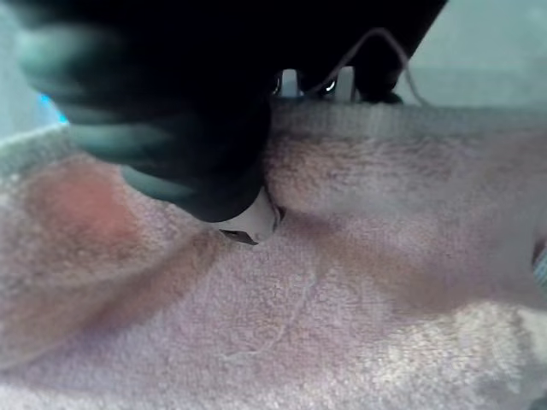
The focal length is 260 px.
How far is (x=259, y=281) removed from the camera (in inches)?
4.25

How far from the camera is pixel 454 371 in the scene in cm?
11.0

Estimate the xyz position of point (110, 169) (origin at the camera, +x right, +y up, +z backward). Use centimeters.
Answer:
(-5.6, 1.6, -9.3)

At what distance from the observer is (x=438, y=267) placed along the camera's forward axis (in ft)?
0.40

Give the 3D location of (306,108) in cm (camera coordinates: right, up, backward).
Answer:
(1.4, 3.8, -9.1)

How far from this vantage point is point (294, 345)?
10.7 cm

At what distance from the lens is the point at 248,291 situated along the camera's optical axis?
0.353 ft

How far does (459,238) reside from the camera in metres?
0.12

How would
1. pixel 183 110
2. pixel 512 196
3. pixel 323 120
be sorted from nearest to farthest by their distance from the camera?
pixel 183 110 < pixel 323 120 < pixel 512 196

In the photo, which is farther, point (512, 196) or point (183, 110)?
point (512, 196)

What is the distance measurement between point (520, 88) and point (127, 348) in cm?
23.4

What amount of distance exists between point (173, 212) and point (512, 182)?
149mm

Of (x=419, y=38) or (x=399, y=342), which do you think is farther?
(x=399, y=342)

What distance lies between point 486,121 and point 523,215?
0.05 meters

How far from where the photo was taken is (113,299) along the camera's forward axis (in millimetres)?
109

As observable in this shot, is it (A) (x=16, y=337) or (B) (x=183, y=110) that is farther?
(A) (x=16, y=337)

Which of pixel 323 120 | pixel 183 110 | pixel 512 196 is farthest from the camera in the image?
pixel 512 196

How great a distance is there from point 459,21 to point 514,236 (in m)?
0.12

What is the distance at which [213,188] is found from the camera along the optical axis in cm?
6.5

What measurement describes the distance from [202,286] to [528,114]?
15.2 centimetres

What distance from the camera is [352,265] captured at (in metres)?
0.11

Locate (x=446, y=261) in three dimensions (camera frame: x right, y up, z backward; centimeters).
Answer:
(8.5, -2.2, -12.1)

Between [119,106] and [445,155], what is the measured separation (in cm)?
11.8
